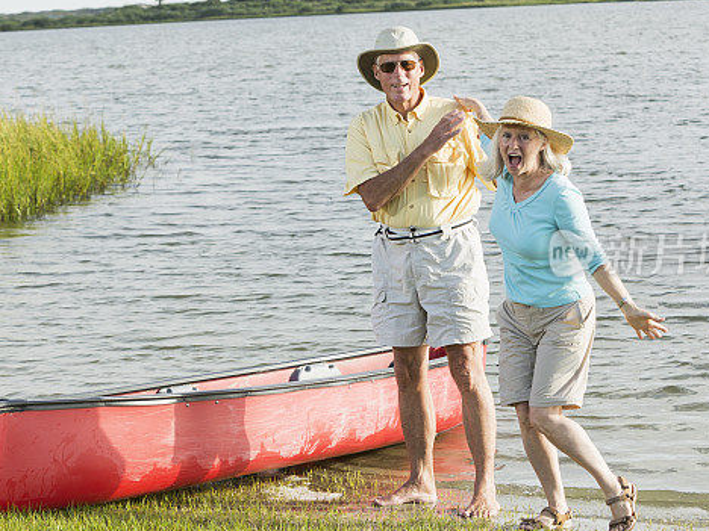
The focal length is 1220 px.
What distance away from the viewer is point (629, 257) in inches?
621

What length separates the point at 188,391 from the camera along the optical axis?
24.8 feet

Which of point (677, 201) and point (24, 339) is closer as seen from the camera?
point (24, 339)

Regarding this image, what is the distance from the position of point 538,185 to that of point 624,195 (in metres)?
15.2

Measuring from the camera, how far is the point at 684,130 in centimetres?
2853

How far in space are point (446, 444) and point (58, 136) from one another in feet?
49.2

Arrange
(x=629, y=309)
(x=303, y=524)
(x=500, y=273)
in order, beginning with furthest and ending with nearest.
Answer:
(x=500, y=273), (x=303, y=524), (x=629, y=309)

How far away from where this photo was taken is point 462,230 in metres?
6.39

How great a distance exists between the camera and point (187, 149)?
3119 centimetres

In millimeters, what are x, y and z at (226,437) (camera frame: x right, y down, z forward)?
(-774, 1044, 7344)

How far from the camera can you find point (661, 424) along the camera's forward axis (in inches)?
360

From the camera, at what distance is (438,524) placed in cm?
642

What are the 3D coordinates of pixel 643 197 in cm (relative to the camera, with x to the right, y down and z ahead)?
(468, -111, 2013)

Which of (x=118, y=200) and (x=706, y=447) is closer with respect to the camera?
(x=706, y=447)

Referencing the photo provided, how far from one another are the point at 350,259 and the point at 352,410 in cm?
865

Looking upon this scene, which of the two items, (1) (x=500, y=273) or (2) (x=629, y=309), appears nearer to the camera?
(2) (x=629, y=309)

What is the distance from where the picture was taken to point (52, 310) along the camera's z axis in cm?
1396

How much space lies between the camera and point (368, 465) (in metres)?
8.33

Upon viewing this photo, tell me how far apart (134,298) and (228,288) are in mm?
1198

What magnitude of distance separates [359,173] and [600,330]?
6.31 meters

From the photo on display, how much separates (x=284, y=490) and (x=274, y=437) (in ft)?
1.09

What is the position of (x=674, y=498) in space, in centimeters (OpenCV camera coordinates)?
(193, 141, 752)

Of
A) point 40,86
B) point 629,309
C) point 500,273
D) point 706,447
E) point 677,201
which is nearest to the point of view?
point 629,309
